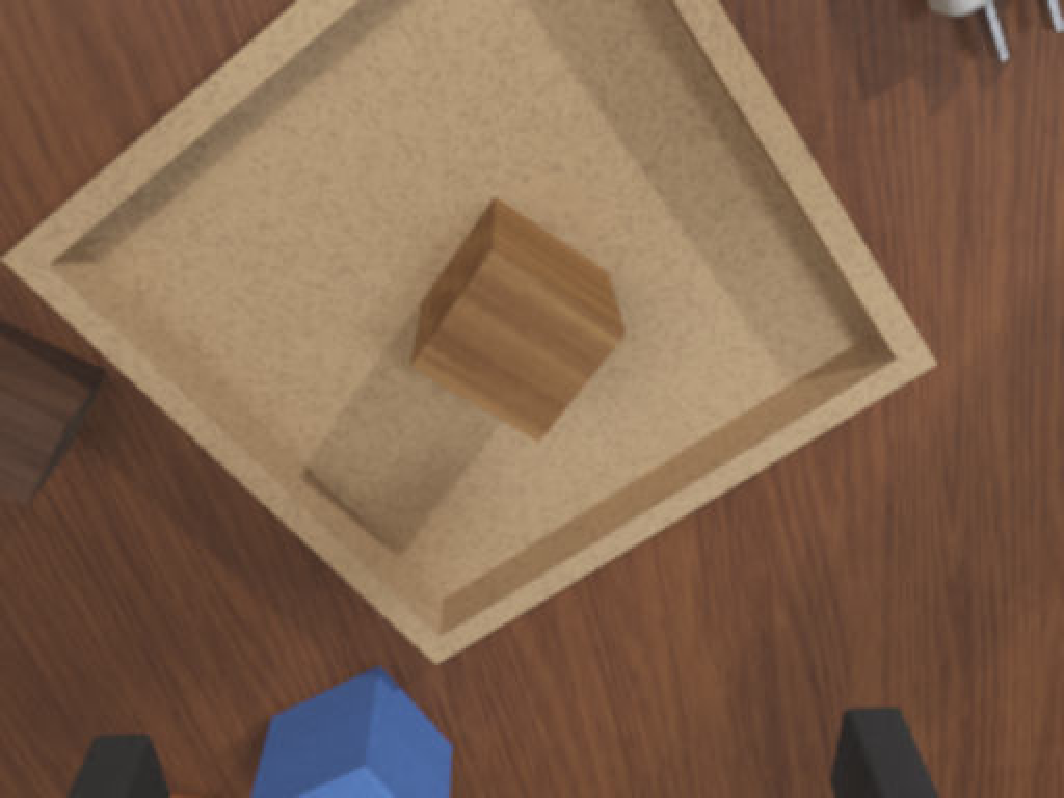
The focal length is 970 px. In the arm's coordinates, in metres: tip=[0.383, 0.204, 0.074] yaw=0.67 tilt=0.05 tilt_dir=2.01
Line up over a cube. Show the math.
Cube: at (38, 408)
Going straight down, the gripper lands at: (499, 404)
Gap right in the image ~ -0.113 m
Gap up in the image ~ -0.004 m
Image right, in the arm's axes = (cos(yaw), sin(yaw)) = (cos(0.67), sin(0.67)) = (0.784, 0.621)
Image up, in the arm's axes = (-sin(yaw), cos(yaw)) = (-0.621, 0.784)
Move = gap right * image right + gap up * image up = -0.113 * (0.784, 0.621) + (-0.004) * (-0.621, 0.784) = (-0.086, -0.073) m
New position = tip + move = (0.383, 0.204) + (-0.086, -0.073) = (0.297, 0.131) m
Distance to move = sqrt((-0.086)**2 + (-0.073)**2) = 0.113 m
Lined up already (within 0.02 m)? 0.113 >= 0.02, so no
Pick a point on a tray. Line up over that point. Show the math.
Tray: at (368, 215)
Going straight down, the gripper lands at: (499, 404)
Gap right in the image ~ -0.032 m
Gap up in the image ~ 0.034 m
Image right, in the arm's axes = (cos(yaw), sin(yaw)) = (cos(0.67), sin(0.67)) = (0.784, 0.621)
Image up, in the arm's axes = (-sin(yaw), cos(yaw)) = (-0.621, 0.784)
Move = gap right * image right + gap up * image up = -0.032 * (0.784, 0.621) + 0.034 * (-0.621, 0.784) = (-0.046, 0.007) m
New position = tip + move = (0.383, 0.204) + (-0.046, 0.007) = (0.337, 0.211) m
Distance to move = sqrt((-0.046)**2 + 0.007**2) = 0.047 m
Lined up already (within 0.02 m)? 0.047 >= 0.02, so no
